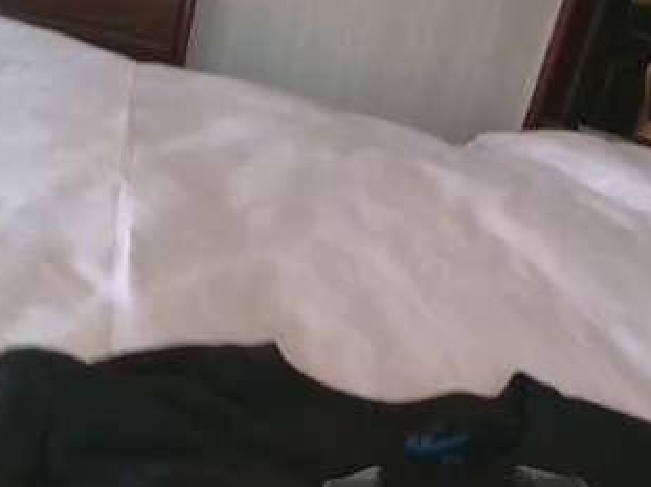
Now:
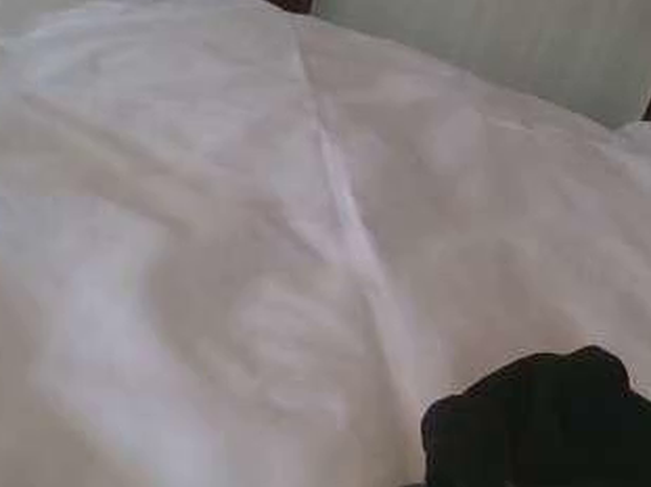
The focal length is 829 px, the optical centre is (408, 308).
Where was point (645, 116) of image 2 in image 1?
[524, 121]
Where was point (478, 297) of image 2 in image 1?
[216, 308]
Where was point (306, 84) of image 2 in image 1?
[124, 138]
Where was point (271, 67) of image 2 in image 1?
[94, 125]
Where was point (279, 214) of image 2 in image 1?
[61, 256]
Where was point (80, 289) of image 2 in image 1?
out of view
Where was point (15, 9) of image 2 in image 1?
out of view
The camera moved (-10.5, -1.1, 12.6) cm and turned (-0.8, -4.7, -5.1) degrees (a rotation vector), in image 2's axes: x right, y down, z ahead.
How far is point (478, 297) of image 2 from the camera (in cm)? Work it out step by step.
In image 1: (216, 308)
Lens distortion: small
With the camera's turn undone = (216, 308) rotated by (0.8, 4.7, 5.1) degrees = (288, 283)
Parallax in x = 288 - 478 = -190 px
Pixels from centre = 288 - 408 = -120 px
Depth = (focal length * move right - pixels from centre * move ahead) / parallax = (829 * (-10.5) - (-120) * 12.6) / (-190) = (-8704.5 - (-1512)) / (-190) = -7192.5 / (-190) = 37.9 cm
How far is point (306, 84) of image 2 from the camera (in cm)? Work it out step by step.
In image 1: (124, 138)
Lens distortion: small
With the camera's turn undone = (124, 138) rotated by (0.8, 4.7, 5.1) degrees = (213, 109)
Parallax in x = 213 - 306 = -93 px
Pixels from centre = 213 - 408 = -195 px
Depth = (focal length * move right - pixels from centre * move ahead) / parallax = (829 * (-10.5) - (-195) * 12.6) / (-93) = (-8704.5 - (-2457)) / (-93) = -6247.5 / (-93) = 67.2 cm
